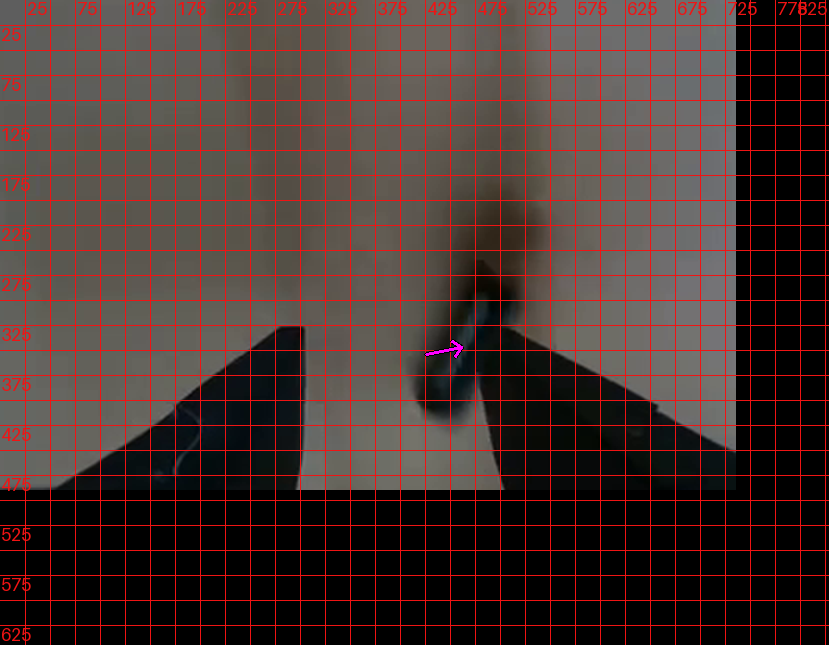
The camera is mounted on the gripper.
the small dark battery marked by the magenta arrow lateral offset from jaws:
Right: 15 millimeters.
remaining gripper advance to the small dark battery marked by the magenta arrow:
15 millimeters.
